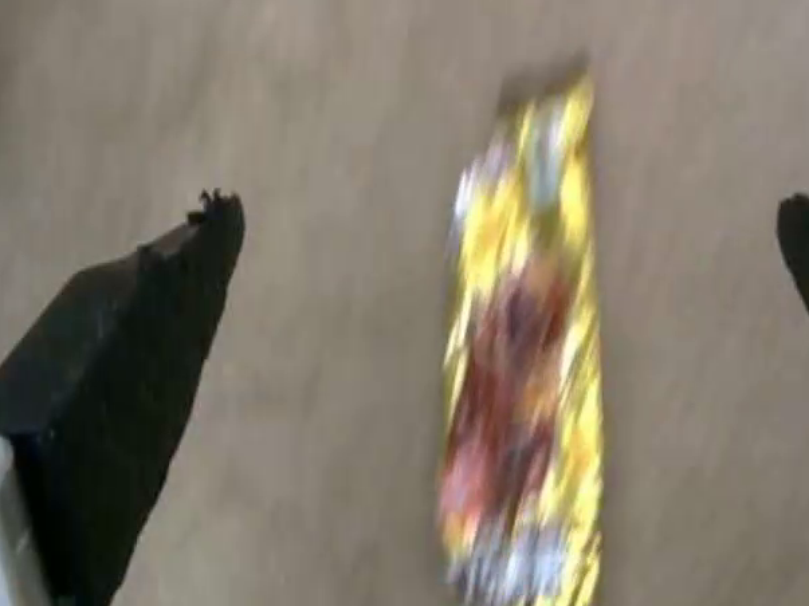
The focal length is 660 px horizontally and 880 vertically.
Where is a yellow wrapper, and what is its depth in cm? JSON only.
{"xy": [519, 506], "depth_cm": 26.9}
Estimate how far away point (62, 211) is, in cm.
35.3
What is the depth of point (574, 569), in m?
0.266
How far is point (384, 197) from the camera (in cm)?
33.3
